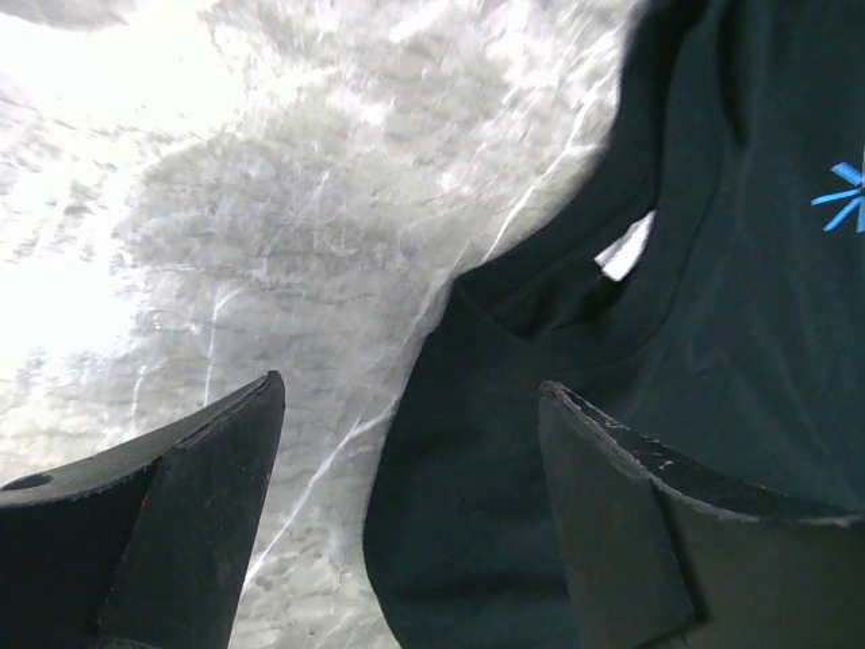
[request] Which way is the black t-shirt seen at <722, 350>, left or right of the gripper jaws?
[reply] Right
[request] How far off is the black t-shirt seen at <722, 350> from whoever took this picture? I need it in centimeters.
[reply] ~27.5 cm
